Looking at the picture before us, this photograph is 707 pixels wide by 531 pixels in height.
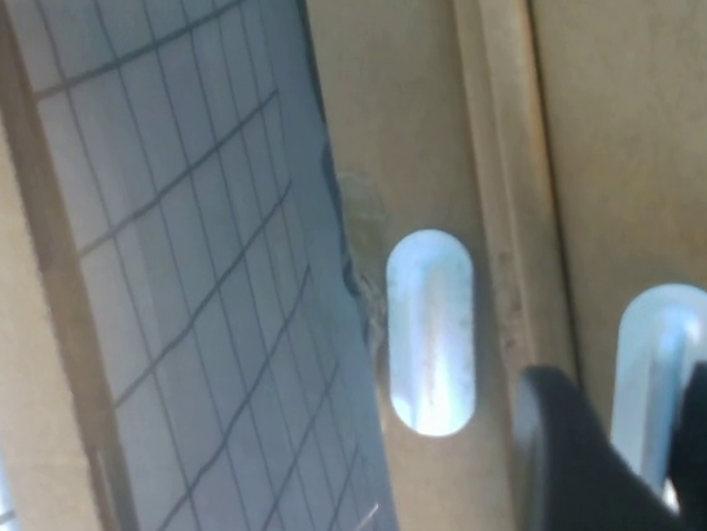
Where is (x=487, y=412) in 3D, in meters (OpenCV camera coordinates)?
(0.025, 0.028, 0.148)

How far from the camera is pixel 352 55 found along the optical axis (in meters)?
0.142

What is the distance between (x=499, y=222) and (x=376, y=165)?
2.5cm

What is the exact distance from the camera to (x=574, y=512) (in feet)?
0.248

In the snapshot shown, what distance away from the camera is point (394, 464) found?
157mm

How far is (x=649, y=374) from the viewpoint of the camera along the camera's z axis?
125mm

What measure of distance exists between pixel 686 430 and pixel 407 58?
7.5cm

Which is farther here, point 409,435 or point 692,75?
point 409,435

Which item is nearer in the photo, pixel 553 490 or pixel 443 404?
pixel 553 490

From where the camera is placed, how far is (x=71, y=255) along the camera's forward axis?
0.182 m

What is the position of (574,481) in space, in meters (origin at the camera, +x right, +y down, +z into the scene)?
(0.023, 0.022, 0.082)

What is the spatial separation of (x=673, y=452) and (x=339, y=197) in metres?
0.072

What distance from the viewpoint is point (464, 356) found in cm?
14.5

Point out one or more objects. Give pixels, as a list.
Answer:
- window [183,281]

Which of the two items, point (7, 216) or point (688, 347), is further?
point (7, 216)

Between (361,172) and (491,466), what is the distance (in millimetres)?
61

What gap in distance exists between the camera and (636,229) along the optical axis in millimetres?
127

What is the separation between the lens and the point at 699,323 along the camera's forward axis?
0.123 meters
